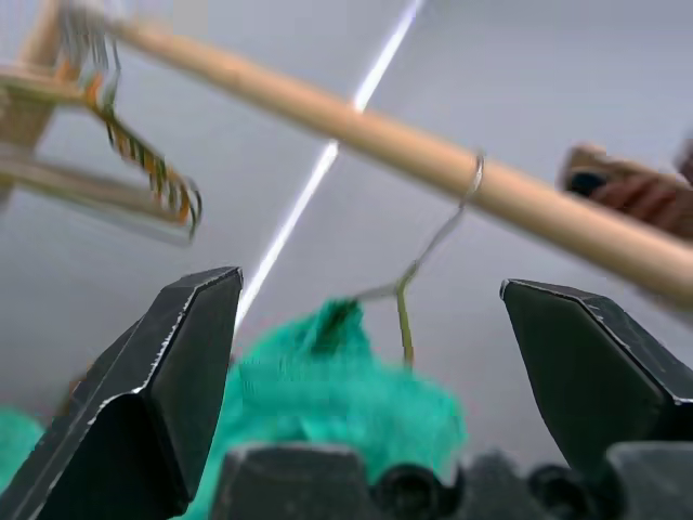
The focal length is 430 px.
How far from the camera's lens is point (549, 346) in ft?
0.282

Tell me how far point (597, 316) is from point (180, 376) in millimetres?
70

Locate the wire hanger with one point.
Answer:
(427,254)

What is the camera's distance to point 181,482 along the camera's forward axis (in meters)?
0.067

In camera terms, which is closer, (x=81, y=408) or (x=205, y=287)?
(x=81, y=408)

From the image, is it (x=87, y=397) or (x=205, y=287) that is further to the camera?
(x=205, y=287)

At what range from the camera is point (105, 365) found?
0.063m

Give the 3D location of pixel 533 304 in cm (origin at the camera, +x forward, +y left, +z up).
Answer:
(9.3, -4.2, -1.0)

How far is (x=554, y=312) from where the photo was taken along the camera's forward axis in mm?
84

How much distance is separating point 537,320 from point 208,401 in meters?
0.069

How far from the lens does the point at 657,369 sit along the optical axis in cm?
6.3

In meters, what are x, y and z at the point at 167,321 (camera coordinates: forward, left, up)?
(0.069, 0.028, -0.010)

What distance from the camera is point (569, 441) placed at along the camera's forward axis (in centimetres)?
7.8

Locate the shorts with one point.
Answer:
[325, 400]

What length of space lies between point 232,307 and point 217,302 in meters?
0.013

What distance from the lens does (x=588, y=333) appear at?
74mm

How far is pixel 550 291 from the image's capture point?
0.086 meters

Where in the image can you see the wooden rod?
[434, 158]

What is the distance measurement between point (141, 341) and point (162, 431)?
14 millimetres
